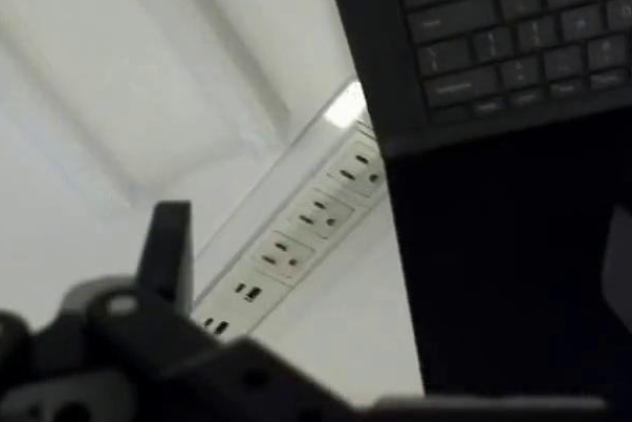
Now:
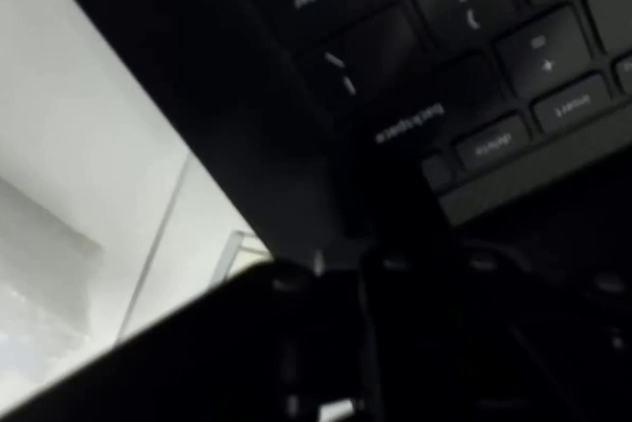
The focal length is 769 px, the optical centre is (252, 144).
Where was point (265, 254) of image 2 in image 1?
[369, 134]
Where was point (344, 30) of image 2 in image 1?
[439, 41]
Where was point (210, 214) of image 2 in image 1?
[350, 108]
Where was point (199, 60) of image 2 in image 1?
[377, 38]
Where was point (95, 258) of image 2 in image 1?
[292, 115]
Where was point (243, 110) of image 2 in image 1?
[387, 64]
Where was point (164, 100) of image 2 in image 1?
[356, 51]
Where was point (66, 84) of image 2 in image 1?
[312, 33]
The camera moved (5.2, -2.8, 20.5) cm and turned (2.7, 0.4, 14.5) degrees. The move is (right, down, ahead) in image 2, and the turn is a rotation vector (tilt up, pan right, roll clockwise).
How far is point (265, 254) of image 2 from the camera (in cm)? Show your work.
Match in image 1: (369, 134)
Lens distortion: small
Corrected for the turn = (369, 134) rotated by (-2.7, -0.4, -14.5) degrees = (362, 142)
Parallax in y = 142 − 254 = -112 px
Pixels from centre = 142 − 144 = -2 px
Depth = (focal length × move down − pixels from centre × move ahead) ÷ parallax = (769 × (-2.8) − (-2) × 20.5) ÷ (-112) = (-2153.2 − (-41)) ÷ (-112) = -2112.2 ÷ (-112) = 18.9 cm
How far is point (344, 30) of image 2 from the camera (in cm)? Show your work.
Match in image 1: (439, 41)
Lens distortion: small
Corrected for the turn = (439, 41) rotated by (-2.7, -0.4, -14.5) degrees = (405, 35)
Parallax in x = 405 − 344 = 61 px
Pixels from centre = 405 − 252 = 153 px
Depth = (focal length × move right − pixels from centre × move ahead) ÷ parallax = (769 × 5.2 − 153 × 20.5) ÷ 61 = (3998.8 − 3136.5) ÷ 61 = 862.3 ÷ 61 = 14.1 cm
